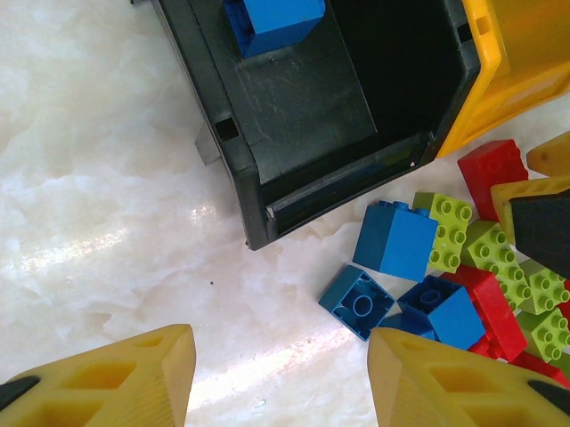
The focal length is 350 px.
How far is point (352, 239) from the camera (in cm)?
22.8
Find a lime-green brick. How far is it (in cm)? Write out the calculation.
Position in the image: (545, 329)
Edge pixels: (542, 314), (546, 361)
Size in pixels = √((546 − 542)² + (361 − 314)²) = 47 px
True size ≈ 3.6 cm
Depth = focal length × true size ÷ size in pixels = 350 × 3.6 ÷ 47 = 26.8 cm
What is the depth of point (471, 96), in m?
0.166
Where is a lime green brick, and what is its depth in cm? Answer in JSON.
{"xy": [451, 213], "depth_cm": 22.6}
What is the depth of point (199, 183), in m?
0.198
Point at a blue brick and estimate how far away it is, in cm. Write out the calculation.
Position in the image: (354, 298)
Edge pixels: (333, 280), (381, 321)
Size in pixels = √((381 − 333)² + (321 − 280)²) = 63 px
True size ≈ 3.8 cm
Depth = focal length × true size ÷ size in pixels = 350 × 3.8 ÷ 63 = 21.1 cm
